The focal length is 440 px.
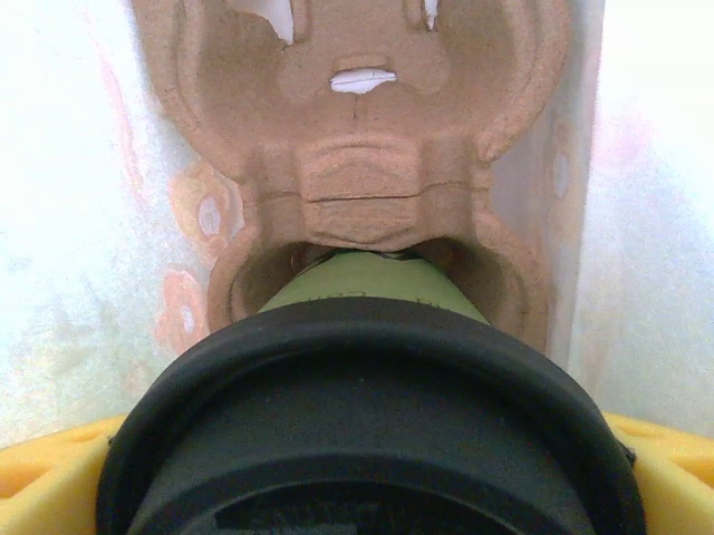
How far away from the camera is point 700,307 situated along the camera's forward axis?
16.4cm

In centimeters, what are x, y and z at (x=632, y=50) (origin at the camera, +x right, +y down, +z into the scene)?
(8.8, -6.8, 13.6)

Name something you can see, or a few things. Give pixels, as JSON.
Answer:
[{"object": "takeout coffee", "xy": [363, 288]}, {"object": "pulp carrier", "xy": [357, 167]}]

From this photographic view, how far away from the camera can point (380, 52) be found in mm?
147

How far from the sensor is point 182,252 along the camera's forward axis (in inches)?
7.26

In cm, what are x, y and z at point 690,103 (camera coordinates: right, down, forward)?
(10.8, -5.3, 13.9)

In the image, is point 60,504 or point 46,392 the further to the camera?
point 46,392

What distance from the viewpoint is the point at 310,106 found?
5.79 inches

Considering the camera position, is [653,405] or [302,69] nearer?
[302,69]

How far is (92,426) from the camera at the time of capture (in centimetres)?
8.2

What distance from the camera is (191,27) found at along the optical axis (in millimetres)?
131

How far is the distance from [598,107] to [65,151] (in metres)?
0.199

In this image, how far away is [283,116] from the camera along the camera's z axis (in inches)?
5.68

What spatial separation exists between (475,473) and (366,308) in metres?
0.027

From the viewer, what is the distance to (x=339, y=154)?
0.127 meters

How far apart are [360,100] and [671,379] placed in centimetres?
16.5

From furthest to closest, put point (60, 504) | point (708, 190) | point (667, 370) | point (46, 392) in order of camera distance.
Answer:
point (46, 392) → point (667, 370) → point (708, 190) → point (60, 504)
